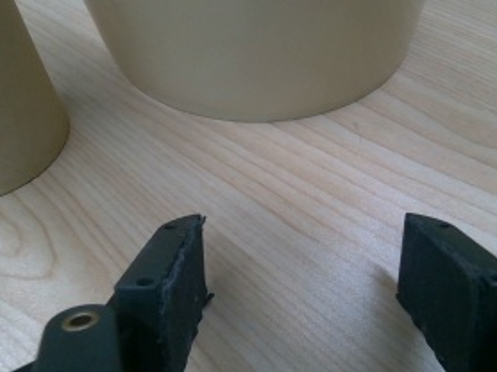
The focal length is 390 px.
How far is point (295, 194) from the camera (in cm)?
12.6
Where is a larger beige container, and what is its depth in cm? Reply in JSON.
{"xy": [244, 59], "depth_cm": 12.1}
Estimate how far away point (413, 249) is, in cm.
8.6
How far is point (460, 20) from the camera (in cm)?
17.6
